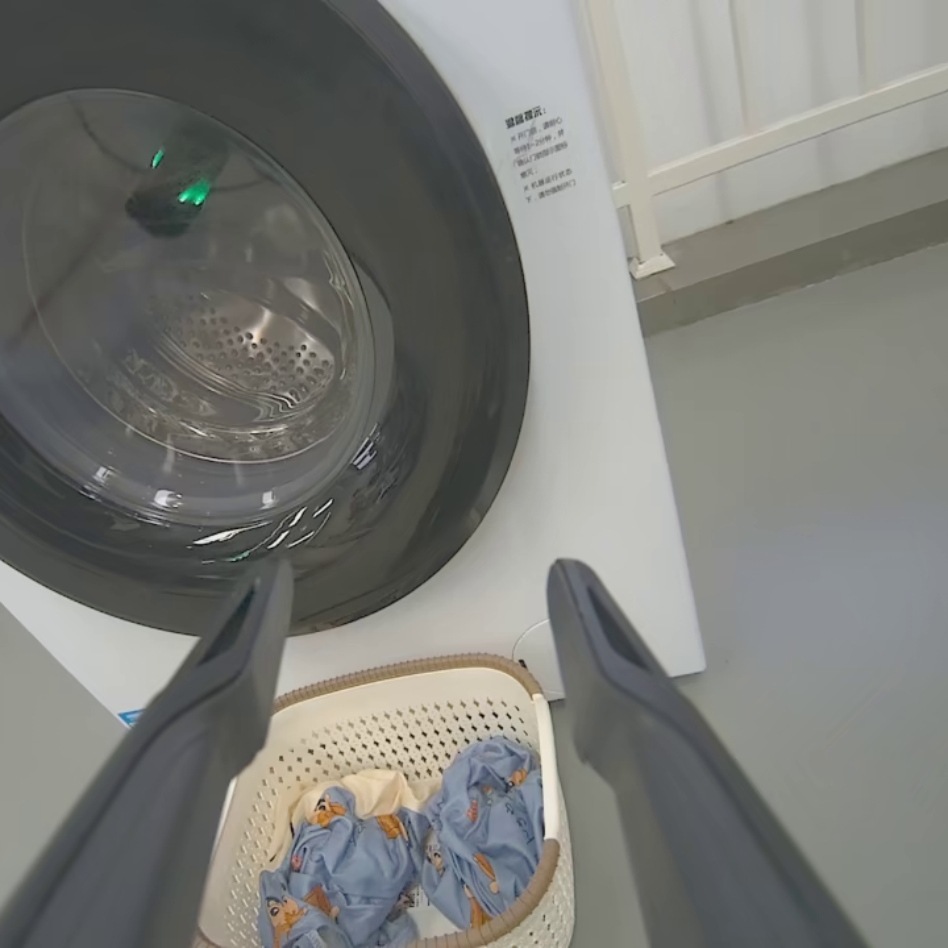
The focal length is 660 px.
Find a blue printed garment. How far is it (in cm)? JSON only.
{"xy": [337, 893], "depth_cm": 48.7}
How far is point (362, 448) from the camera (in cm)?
46.4
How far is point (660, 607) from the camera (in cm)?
52.9
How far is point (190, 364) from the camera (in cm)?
48.8
